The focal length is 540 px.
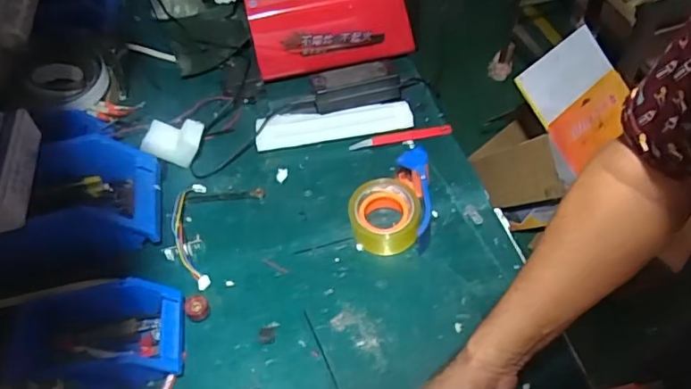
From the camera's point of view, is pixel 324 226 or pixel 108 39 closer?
pixel 324 226

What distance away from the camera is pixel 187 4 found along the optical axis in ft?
3.881

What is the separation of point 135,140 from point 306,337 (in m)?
0.473

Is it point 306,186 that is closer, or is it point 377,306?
point 377,306

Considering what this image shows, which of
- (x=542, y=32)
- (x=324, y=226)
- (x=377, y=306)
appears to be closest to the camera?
(x=377, y=306)

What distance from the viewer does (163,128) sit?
2.865 ft

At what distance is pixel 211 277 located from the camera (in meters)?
0.749

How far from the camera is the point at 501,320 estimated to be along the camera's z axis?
0.504 meters

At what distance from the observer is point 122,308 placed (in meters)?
0.700

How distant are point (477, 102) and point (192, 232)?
4.865 ft

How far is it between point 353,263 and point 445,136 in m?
0.286

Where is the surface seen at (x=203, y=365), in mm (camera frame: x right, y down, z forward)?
(-177, 212, 672)

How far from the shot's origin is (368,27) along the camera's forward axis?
982 mm

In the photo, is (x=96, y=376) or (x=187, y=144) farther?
(x=187, y=144)

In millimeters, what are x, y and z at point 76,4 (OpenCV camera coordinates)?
(-541, -383, 1089)

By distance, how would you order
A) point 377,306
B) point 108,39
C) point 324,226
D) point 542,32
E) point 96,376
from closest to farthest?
point 96,376 < point 377,306 < point 324,226 < point 108,39 < point 542,32

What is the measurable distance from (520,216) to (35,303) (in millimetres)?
1251

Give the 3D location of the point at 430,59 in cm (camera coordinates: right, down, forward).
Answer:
(32.8, -52.0, 208.4)

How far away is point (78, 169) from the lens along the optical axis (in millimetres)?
816

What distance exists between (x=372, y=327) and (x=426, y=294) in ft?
0.277

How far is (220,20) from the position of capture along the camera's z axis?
1152mm

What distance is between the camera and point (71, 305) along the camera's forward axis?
0.685 m

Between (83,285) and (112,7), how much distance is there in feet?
2.301
